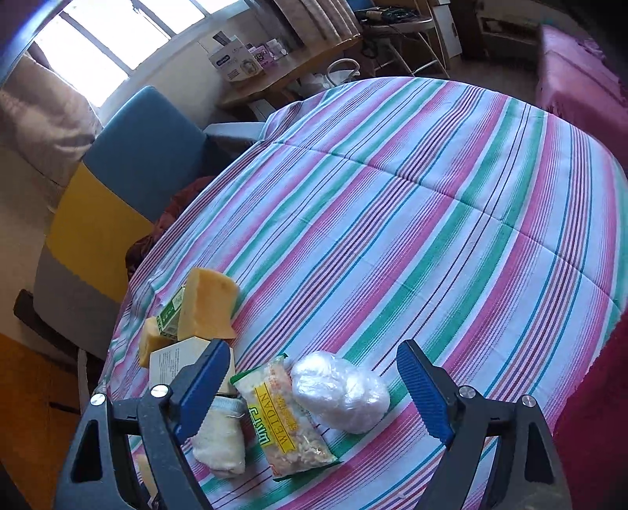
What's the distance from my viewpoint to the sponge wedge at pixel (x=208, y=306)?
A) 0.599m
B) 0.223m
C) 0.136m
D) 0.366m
B
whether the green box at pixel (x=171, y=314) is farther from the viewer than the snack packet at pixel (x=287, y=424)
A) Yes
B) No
A
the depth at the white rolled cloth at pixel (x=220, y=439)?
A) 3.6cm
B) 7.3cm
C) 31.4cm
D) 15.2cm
D
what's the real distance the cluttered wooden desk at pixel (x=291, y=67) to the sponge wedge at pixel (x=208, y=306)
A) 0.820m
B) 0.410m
A
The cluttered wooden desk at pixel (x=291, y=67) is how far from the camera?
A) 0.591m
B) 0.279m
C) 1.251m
A
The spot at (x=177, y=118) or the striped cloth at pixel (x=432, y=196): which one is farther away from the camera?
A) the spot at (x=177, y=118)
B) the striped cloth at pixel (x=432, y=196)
A
